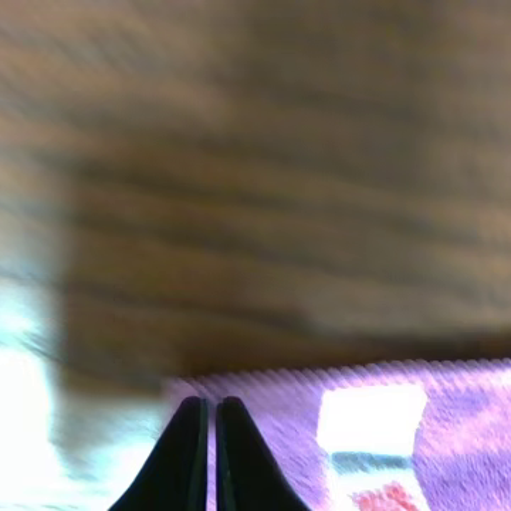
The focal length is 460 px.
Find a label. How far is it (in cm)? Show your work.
Position in the image: (369, 419)
Opposite edges: (324, 449), (413, 448)
Size in the image = √((413 − 324)² + (449 − 448)²) = 89 px
Physical size ≈ 2.2 cm
Depth = focal length × physical size / size in the image = 460 × 2.2 / 89 = 11.4 cm
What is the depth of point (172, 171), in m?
0.10
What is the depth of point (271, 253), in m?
0.10
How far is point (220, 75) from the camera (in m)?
0.09
